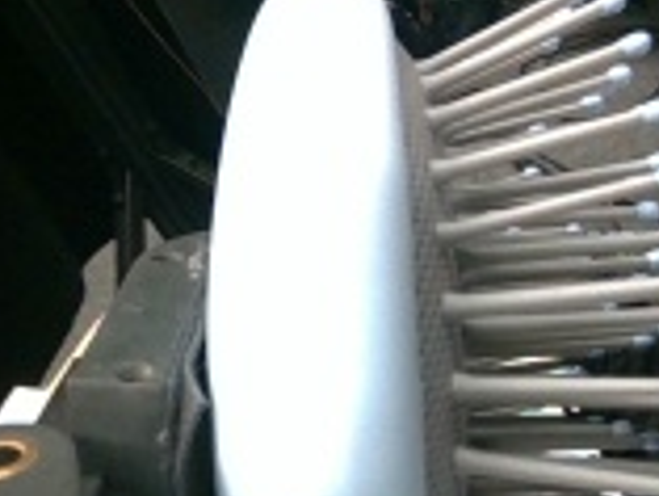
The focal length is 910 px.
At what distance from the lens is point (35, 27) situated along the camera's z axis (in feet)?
4.350

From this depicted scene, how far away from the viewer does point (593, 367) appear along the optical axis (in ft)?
0.292

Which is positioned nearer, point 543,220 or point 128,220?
point 543,220

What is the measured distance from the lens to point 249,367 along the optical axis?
0.073m

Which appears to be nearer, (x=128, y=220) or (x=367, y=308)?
(x=367, y=308)

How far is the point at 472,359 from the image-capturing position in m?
0.088

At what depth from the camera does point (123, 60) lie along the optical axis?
4.803 feet

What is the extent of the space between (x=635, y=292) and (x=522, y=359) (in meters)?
0.013

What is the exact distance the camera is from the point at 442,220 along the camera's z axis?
0.295 ft

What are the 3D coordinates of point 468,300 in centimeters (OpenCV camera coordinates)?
(1.3, 0.5, 8.7)

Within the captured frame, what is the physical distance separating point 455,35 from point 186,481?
6.020ft

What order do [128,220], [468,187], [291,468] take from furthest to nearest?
[128,220] > [468,187] > [291,468]

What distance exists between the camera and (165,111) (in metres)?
1.553

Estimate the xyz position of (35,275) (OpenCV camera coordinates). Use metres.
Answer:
(-0.470, 0.044, 1.463)

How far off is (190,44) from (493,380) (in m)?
1.539

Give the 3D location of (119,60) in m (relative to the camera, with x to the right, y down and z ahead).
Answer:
(-0.332, -0.297, 1.448)

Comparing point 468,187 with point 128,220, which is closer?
point 468,187

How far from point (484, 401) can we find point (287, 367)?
2.3cm

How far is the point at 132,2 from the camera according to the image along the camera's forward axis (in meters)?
1.447

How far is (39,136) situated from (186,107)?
0.856 feet

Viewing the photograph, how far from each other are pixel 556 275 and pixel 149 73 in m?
1.482

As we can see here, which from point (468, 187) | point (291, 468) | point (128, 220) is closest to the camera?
point (291, 468)

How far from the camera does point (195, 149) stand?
1605 millimetres
